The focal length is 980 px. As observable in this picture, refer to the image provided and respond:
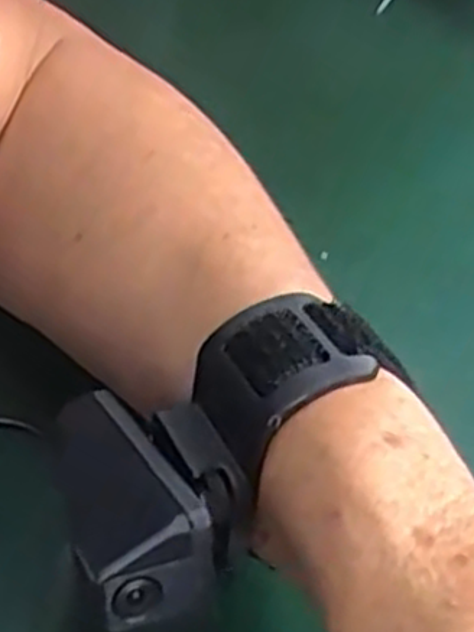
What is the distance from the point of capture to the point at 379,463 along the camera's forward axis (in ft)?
0.642

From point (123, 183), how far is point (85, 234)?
1.9cm

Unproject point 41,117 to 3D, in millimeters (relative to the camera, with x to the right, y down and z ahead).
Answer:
(-62, -62, 318)

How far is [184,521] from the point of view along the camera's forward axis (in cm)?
20.7

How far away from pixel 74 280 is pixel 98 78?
0.071 m

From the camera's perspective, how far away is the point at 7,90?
1.054 ft

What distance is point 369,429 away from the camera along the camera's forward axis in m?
0.203

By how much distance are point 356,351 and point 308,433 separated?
2.5cm

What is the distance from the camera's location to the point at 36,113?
31.9 centimetres

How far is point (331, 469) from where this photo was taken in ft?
0.648

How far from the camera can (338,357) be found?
0.722 feet

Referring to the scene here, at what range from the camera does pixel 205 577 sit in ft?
0.695

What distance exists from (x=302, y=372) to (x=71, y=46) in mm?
167

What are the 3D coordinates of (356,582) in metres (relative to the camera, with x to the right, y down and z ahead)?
(0.023, 0.051, 0.184)

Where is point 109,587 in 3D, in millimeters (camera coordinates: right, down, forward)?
(-27, 58, 201)

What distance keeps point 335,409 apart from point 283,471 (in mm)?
17

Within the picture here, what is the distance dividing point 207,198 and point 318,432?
0.311 feet

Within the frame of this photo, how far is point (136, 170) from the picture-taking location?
28.8cm
